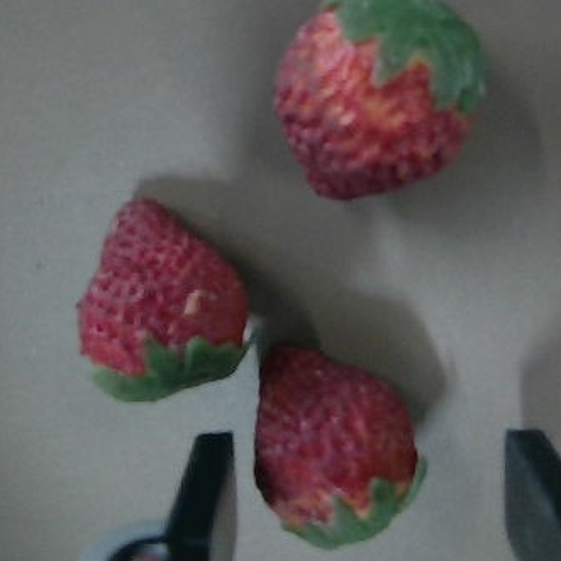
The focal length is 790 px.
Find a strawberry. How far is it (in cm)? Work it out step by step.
Position in the image: (380, 77)
Endpoints: (283, 125), (477, 41)
Apparent size = √((477 − 283)² + (125 − 41)²) = 211 px
True size ≈ 3.2 cm
Distance from the camera = focal length × true size / apparent size = 790 × 3.2 / 211 = 12.0 cm
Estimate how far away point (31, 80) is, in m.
0.151
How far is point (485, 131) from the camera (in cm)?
14.0
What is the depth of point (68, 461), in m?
0.179
